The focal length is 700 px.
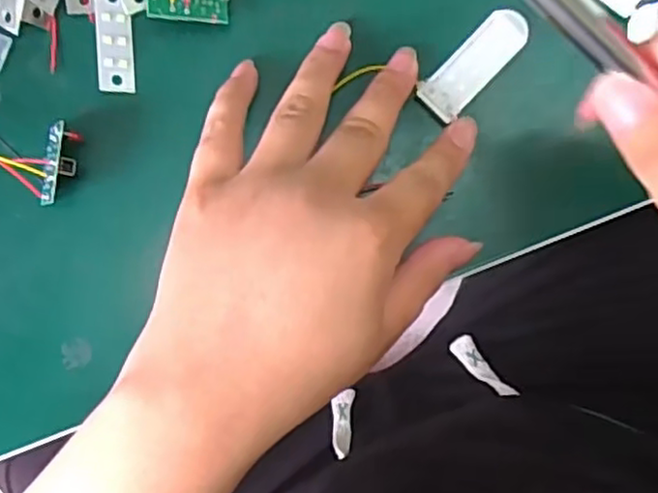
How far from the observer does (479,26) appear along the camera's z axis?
1.068 feet

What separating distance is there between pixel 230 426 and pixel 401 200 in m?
0.109

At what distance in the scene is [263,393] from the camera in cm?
24.7

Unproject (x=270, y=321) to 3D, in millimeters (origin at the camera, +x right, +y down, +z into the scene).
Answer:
(-22, 28, 251)

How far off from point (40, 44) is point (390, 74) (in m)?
0.161

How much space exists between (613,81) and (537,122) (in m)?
0.078

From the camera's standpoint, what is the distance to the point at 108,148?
0.325 m

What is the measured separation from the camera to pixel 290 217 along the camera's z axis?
261mm

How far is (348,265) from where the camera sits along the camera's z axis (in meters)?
0.259

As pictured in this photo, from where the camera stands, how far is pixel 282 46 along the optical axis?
32.7 cm

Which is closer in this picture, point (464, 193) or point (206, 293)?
point (206, 293)

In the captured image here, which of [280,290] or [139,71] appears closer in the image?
[280,290]

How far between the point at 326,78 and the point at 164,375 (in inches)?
5.75

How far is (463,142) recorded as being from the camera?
0.320m

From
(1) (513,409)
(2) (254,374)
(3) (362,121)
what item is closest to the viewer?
(2) (254,374)

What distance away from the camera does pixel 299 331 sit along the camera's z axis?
0.253m

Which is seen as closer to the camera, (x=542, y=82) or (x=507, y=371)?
(x=542, y=82)

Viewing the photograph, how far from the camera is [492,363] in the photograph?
1.571 ft

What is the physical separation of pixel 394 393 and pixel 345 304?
0.251 metres

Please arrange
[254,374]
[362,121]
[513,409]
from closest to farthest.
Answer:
[254,374], [362,121], [513,409]

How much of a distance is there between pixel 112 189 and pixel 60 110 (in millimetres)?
42

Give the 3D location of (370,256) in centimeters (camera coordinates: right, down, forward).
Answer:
(1.4, 0.4, 26.1)

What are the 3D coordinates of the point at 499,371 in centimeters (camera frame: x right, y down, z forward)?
(11.3, 8.5, 47.1)
